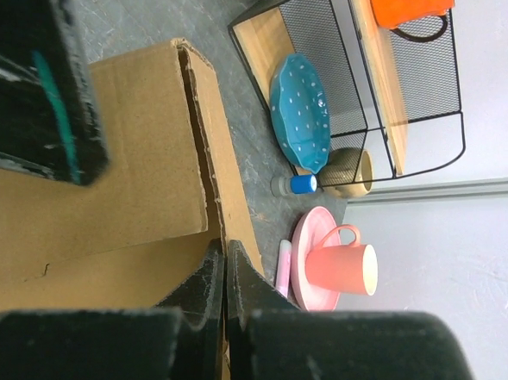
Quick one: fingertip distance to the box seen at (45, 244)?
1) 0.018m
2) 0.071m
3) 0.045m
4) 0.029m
2
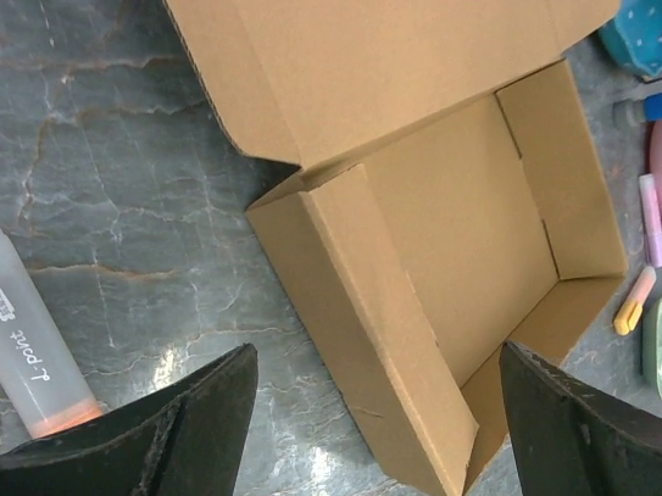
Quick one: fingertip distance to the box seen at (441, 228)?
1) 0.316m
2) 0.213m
2
